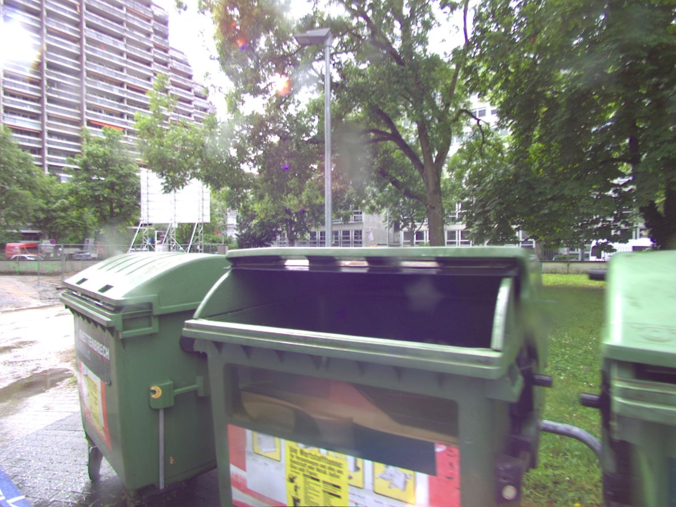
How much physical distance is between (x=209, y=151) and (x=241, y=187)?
4943 mm

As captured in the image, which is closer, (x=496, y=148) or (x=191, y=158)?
(x=191, y=158)

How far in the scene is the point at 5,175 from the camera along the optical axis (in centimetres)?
3506

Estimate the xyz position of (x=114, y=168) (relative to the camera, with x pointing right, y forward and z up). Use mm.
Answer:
(-18236, 33423, 6742)

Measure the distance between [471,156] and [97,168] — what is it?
2739 centimetres

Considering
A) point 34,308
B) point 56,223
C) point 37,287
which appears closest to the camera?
point 34,308

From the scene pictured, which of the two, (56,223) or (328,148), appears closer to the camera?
(328,148)

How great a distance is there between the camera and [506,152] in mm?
17384

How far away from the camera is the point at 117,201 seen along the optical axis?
3433 cm

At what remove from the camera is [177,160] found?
9.02 meters

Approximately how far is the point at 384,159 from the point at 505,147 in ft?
24.3

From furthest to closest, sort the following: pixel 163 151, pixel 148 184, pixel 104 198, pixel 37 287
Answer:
pixel 104 198 → pixel 148 184 → pixel 37 287 → pixel 163 151

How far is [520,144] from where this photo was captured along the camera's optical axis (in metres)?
16.4

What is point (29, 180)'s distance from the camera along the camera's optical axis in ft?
122

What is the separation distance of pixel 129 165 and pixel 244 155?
90.5ft

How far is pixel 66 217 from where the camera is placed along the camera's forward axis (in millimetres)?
50498

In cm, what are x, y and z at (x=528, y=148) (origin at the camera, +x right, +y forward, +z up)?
(672, 1532, 361)

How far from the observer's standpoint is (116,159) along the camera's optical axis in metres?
32.5

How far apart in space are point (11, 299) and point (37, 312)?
454 centimetres

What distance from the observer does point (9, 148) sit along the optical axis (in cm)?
3616

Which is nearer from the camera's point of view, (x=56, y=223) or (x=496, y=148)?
(x=496, y=148)

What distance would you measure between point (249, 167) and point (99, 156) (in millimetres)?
28120

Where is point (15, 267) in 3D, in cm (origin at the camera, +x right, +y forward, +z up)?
(-2371, 2976, -97)
